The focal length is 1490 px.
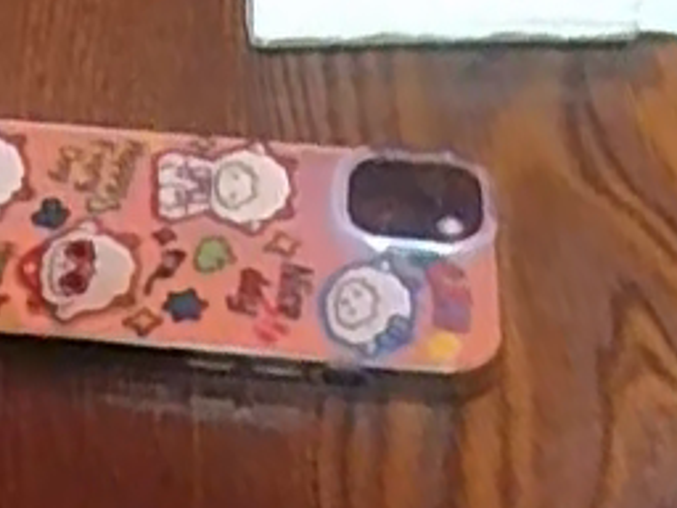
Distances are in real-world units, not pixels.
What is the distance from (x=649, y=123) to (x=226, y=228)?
0.118 metres

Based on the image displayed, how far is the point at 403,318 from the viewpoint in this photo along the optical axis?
0.307 metres

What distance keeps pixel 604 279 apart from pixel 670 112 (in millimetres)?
67

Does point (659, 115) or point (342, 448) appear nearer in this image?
point (342, 448)

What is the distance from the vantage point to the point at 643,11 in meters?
0.403

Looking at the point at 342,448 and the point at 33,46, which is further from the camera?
the point at 33,46

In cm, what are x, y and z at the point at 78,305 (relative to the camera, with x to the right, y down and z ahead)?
(-5.3, 1.1, 30.2)

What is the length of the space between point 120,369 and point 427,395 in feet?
0.204

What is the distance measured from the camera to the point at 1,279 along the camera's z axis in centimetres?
30.4

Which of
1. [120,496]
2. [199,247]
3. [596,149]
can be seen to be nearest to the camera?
[120,496]

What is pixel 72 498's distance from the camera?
0.279m

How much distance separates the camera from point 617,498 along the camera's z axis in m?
0.291

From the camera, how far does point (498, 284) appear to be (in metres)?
0.319

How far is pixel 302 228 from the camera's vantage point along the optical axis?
0.325 m

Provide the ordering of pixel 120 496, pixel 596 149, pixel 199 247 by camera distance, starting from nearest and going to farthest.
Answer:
pixel 120 496
pixel 199 247
pixel 596 149

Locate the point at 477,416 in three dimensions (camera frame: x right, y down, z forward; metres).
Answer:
(0.028, 0.033, 0.303)

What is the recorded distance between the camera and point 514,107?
38.8cm

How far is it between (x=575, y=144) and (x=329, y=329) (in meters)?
0.100

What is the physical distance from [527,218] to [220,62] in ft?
0.314

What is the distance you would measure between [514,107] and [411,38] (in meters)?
0.032

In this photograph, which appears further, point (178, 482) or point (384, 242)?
point (384, 242)

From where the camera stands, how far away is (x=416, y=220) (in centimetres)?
32.8

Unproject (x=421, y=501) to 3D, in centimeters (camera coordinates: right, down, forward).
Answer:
(1.6, 4.7, 28.9)
